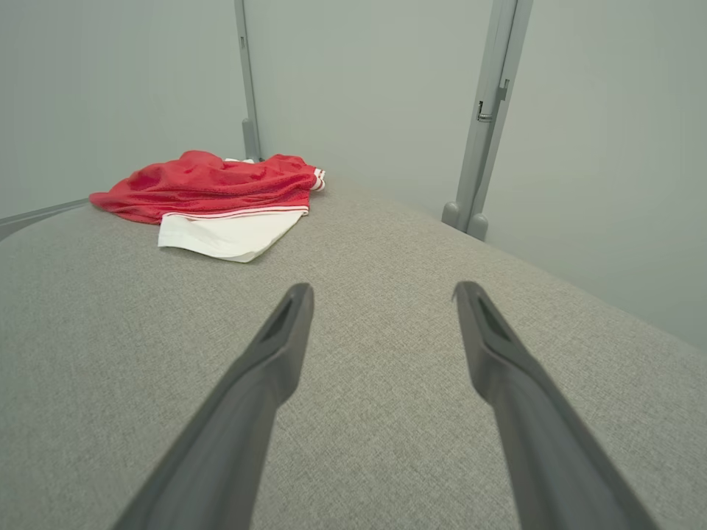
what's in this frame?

A crumpled red and white piece of fabric lies on a speckled grey surface with pale panels behind it, and two gripper fingers are in the foreground.

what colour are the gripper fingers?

Grey.

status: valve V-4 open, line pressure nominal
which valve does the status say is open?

V-4

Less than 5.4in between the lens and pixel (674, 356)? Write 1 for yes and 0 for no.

0

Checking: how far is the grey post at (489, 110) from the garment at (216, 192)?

about 18.9in

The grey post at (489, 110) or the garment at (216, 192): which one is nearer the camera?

the garment

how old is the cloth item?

Can't tell from the photo.

